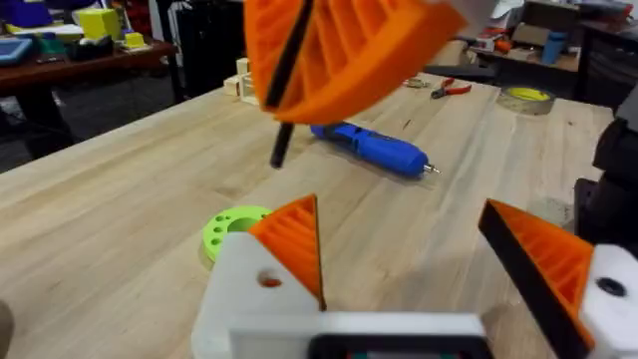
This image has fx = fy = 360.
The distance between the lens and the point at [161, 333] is 12 inches.
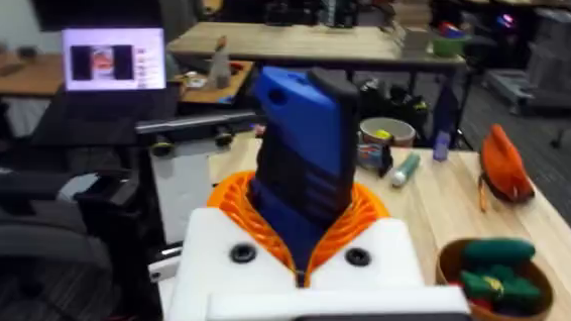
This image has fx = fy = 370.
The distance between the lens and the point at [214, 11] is 155 inches.
